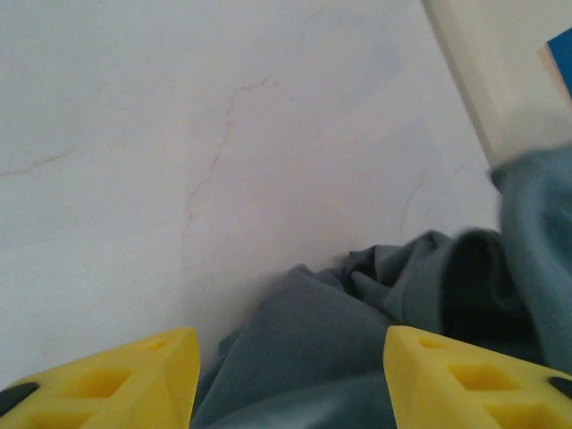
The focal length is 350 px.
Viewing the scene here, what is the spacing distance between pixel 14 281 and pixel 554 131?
75.3 centimetres

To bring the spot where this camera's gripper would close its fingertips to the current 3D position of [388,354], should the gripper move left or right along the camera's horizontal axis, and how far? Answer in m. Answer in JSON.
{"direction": "right", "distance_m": 0.025}

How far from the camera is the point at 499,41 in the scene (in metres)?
0.62

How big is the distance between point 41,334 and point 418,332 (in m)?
0.25

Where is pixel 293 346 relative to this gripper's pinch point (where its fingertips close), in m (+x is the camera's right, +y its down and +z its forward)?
(0.003, 0.047, 0.123)

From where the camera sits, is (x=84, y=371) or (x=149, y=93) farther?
(x=149, y=93)

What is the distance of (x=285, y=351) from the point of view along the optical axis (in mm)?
217

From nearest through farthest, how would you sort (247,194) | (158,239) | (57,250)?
(57,250)
(158,239)
(247,194)

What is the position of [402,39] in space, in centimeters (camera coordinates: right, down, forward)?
(19.2, -28.8, 57.6)

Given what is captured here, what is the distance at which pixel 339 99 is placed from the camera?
0.45 metres

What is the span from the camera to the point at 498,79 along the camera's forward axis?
635mm

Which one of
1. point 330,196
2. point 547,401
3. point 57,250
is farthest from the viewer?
point 330,196

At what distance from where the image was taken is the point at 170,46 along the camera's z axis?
0.34m

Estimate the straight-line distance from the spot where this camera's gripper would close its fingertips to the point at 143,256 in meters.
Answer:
0.22

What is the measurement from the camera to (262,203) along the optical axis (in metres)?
0.35

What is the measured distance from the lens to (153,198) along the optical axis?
0.30 m

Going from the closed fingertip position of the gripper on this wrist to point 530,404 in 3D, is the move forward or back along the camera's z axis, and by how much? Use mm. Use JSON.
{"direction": "back", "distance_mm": 36}

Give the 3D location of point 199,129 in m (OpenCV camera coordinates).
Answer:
(-0.083, -0.081, 0.337)

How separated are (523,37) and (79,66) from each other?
0.67 m

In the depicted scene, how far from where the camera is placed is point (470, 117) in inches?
24.90

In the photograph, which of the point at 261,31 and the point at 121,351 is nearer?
the point at 121,351

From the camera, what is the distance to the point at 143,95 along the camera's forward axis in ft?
1.04

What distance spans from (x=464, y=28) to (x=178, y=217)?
66.1cm

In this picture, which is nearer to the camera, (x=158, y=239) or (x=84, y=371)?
(x=84, y=371)

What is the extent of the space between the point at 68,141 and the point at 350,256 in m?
0.28

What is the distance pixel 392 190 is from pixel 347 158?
0.08 m

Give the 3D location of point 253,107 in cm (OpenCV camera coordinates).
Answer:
(-3.6, -11.4, 37.7)
